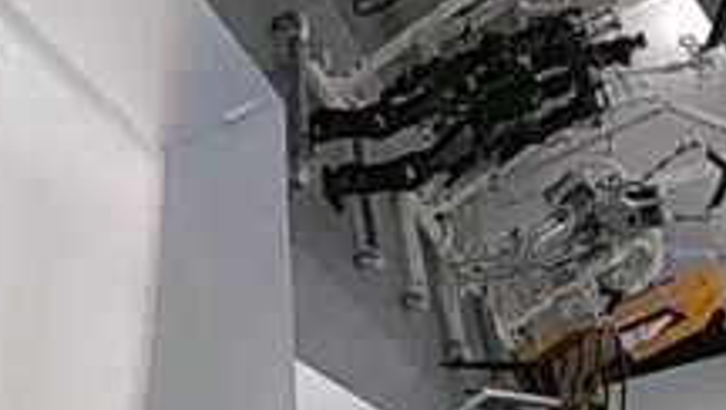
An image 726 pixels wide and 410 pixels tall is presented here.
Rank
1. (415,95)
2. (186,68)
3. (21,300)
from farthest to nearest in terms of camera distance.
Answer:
(415,95) → (186,68) → (21,300)

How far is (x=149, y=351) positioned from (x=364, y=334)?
288.3cm

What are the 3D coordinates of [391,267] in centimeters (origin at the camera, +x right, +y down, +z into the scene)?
(13.9, 32.9, 383.4)

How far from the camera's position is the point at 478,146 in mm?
3055

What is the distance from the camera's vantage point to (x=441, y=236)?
14.613ft

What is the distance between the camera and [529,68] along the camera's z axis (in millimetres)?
2927

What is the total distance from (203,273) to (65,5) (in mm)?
158

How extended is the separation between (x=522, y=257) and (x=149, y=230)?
379.7 cm

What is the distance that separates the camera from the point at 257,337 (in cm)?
34.2

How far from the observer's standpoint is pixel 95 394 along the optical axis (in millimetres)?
319

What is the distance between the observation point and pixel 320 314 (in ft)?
9.39

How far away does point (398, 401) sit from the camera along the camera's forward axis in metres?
3.30

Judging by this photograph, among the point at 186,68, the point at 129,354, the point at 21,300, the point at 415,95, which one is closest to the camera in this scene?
the point at 21,300

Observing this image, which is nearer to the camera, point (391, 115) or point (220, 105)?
point (220, 105)

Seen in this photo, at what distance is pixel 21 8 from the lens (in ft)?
1.21

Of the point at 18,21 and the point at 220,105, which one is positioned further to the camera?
the point at 220,105

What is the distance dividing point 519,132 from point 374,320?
1051mm

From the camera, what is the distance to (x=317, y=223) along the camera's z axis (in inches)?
123.85

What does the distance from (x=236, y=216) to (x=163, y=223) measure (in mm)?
54

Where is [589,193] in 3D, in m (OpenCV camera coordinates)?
(1.139, -0.052, 3.839)

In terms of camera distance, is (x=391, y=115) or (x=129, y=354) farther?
(x=391, y=115)

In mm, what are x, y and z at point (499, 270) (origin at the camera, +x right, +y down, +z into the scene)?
(743, 370, 4123)

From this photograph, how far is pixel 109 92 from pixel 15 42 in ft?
0.22
